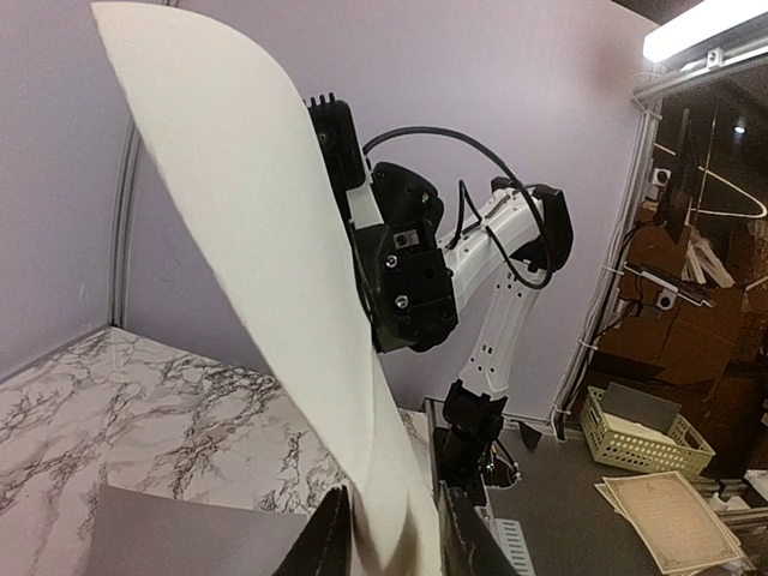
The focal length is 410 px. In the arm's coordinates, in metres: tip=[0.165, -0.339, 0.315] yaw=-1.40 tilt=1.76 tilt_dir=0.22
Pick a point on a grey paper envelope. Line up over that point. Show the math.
Grey paper envelope: pixel (148, 534)
Going straight down, the gripper lands: below the picture
Gap right in the picture ≈ -0.181 m
Gap up in the picture ≈ 0.160 m
Picture right, in the arm's axes = (cos(yaw), sin(yaw)) = (cos(-1.40), sin(-1.40)) = (0.170, -0.985)
Picture up, in the arm's axes = (-sin(yaw), cos(yaw)) = (0.985, 0.170)
Move = gap right × picture right + gap up × picture up = -0.181 × (0.170, -0.985) + 0.160 × (0.985, 0.170) = (0.127, 0.205) m
Goal = tip + move = (0.165, -0.339) + (0.127, 0.205) = (0.292, -0.134) m
Distance to move = √(0.127² + 0.205²) = 0.241 m
Lined up to begin with (within 0.02 m)? 0.241 ≥ 0.02, so no
